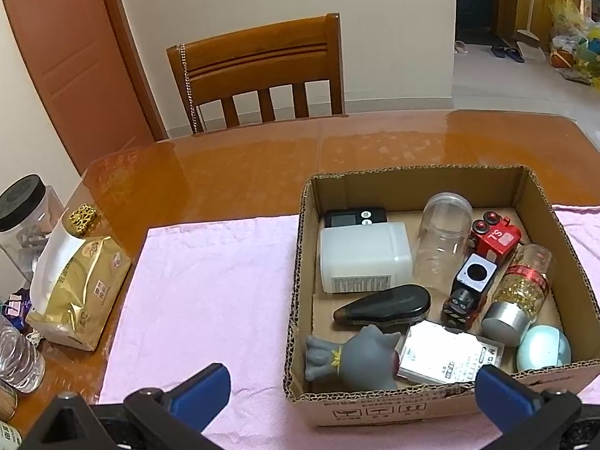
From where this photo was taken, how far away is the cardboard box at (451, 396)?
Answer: 25 centimeters
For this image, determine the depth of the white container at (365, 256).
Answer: 34 centimeters
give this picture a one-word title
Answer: clutter
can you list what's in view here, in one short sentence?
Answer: there's an open carton of small items on a pink cloth, a wooden table and chair, a tissue pack, some jars and two blue-tipped gripper fingers.
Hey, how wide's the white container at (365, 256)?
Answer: 8 centimeters
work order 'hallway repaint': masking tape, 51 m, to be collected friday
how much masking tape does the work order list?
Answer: 51 m of tape
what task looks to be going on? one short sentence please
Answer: a gripper seems to be about to pick something out of a box of mixed items, or put something in.
